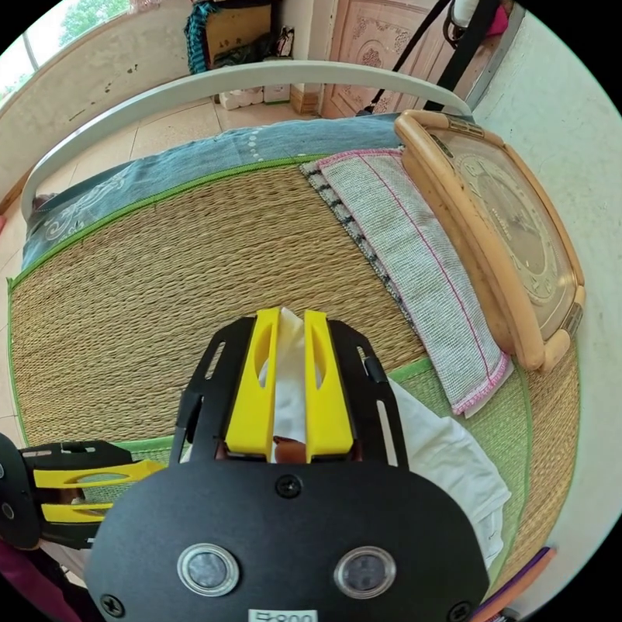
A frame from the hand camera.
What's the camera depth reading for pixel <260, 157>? Looks like 22.1 centimeters.
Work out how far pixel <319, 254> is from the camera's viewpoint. I'd say 19.9 centimeters.
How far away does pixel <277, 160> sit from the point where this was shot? Roughly 22.3 centimeters.
